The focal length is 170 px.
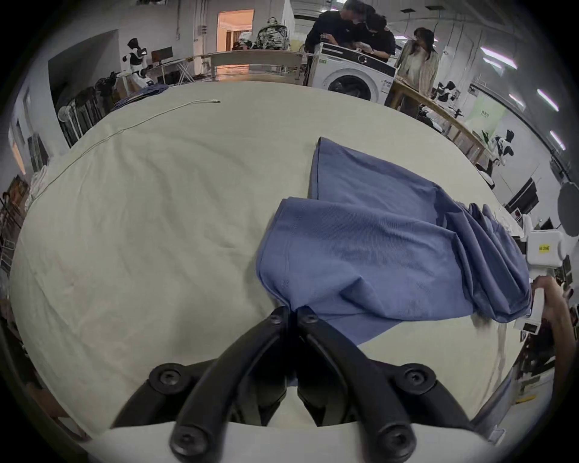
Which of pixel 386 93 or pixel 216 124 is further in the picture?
pixel 386 93

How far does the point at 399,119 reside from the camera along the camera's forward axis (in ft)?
1.772

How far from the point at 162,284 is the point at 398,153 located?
469 mm

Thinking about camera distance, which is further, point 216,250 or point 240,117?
point 240,117

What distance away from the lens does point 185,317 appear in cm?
11.6

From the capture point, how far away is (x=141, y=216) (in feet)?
0.499

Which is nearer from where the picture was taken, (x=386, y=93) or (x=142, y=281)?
(x=142, y=281)

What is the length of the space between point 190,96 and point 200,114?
24.0cm

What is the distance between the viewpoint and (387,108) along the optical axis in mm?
622

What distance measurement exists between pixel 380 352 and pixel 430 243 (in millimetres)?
140

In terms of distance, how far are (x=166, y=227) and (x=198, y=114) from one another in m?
0.304

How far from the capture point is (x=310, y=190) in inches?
8.02

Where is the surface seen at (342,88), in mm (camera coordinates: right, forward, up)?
(399, 955, 1083)

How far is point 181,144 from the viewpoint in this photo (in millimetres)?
224

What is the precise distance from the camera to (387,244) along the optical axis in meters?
0.158

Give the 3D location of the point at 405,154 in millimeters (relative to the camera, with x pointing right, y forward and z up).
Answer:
(275, 322, 184)

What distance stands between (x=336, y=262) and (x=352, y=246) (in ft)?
0.079

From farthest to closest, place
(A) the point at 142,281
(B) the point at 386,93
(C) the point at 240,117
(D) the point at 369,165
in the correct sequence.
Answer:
1. (B) the point at 386,93
2. (C) the point at 240,117
3. (D) the point at 369,165
4. (A) the point at 142,281

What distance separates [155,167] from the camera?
0.192 metres

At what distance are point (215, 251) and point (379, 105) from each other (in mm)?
936

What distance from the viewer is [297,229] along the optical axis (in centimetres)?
16.2

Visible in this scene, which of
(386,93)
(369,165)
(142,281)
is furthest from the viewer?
(386,93)

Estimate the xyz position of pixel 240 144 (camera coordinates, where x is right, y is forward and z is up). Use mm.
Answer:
(-76, 237, 135)
